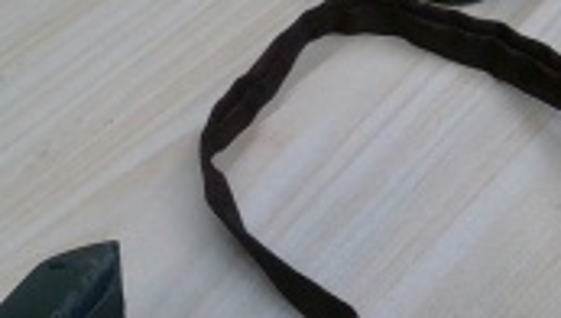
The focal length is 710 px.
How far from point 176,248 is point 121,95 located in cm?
5.4

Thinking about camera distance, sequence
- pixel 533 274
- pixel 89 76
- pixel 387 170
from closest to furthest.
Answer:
pixel 533 274 < pixel 387 170 < pixel 89 76

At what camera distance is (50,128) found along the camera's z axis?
19.9cm

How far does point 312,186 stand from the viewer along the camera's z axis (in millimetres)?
181

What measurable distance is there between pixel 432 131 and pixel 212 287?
7.1cm

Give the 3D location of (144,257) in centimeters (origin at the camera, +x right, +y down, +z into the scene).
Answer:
(-3.4, 2.5, 17.3)

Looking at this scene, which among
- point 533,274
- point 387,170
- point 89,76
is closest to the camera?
point 533,274

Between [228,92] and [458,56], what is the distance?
6.5cm

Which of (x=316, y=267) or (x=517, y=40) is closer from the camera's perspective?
(x=316, y=267)

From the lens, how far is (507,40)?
19.9 cm

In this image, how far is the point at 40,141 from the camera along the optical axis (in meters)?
0.197

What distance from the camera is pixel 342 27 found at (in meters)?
0.210

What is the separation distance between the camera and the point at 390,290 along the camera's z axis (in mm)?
162

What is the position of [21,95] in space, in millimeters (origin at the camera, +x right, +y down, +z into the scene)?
(-75, -18, 207)

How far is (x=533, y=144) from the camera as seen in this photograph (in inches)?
7.18

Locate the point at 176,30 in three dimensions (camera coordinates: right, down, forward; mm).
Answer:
(-31, -38, 217)

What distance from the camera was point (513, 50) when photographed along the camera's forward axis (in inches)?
7.77

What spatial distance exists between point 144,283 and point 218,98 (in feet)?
0.193

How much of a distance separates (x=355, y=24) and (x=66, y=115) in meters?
0.086

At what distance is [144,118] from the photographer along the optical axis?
19.8 centimetres

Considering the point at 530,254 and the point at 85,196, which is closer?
the point at 530,254

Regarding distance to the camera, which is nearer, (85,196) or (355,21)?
(85,196)

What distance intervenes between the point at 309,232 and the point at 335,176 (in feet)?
0.057
